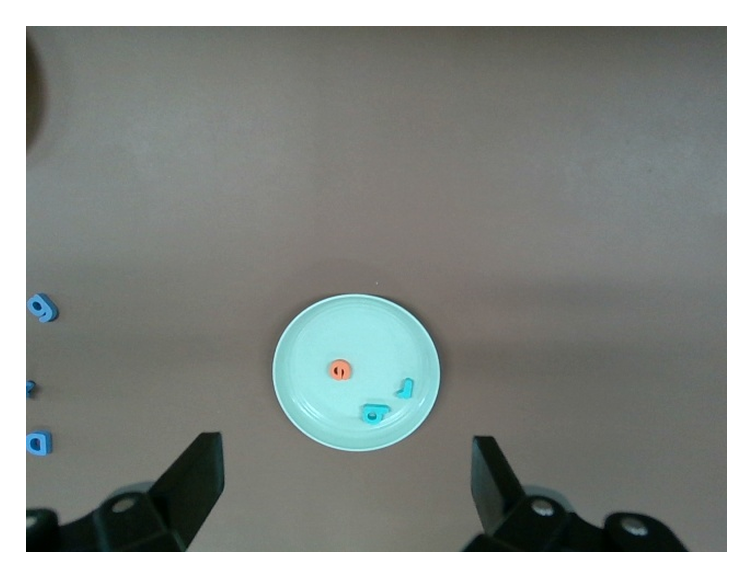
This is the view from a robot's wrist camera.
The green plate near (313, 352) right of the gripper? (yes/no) no
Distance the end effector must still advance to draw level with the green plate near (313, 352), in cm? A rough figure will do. approximately 35 centimetres
